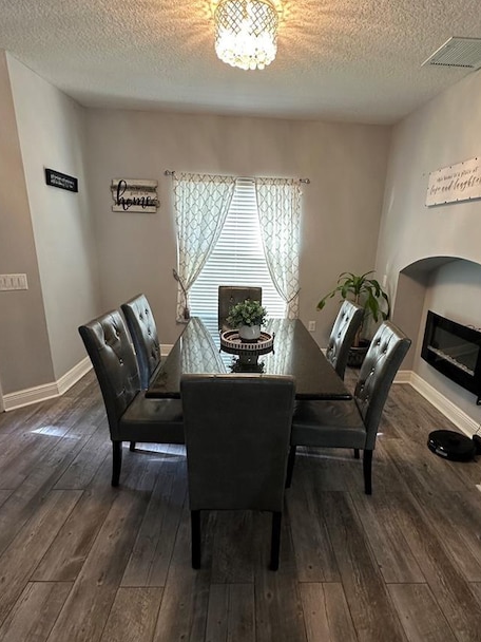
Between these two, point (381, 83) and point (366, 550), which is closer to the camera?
point (366, 550)

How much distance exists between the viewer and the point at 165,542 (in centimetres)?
171

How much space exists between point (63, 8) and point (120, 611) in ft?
9.67

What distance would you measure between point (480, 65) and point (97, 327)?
116 inches

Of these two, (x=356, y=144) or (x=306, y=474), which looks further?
(x=356, y=144)

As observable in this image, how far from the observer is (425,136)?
309 centimetres

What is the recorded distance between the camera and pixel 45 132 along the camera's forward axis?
3135mm

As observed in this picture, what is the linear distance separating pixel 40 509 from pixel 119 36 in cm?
281

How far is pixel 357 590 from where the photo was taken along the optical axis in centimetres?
144

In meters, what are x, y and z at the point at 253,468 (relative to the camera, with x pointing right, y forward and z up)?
(0.06, 1.42, -0.62)

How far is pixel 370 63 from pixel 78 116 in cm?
281

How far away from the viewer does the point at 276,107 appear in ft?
11.2

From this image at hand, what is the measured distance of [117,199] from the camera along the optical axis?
13.0ft

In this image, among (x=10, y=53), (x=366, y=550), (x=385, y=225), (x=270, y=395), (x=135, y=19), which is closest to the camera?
(x=270, y=395)

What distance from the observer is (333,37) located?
214 centimetres

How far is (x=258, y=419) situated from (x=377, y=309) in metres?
2.64

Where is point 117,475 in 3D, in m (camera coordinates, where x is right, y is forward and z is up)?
(-0.73, 2.09, -0.94)

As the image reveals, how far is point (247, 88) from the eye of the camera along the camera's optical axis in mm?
2982

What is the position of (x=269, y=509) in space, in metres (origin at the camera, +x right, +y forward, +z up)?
(0.13, 1.48, -0.84)

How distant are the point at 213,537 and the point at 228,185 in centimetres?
336

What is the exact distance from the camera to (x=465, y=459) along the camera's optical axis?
232 centimetres

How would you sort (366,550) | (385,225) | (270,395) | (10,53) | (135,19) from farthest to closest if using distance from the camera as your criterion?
(385,225) → (10,53) → (135,19) → (366,550) → (270,395)

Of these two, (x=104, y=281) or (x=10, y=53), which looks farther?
(x=104, y=281)
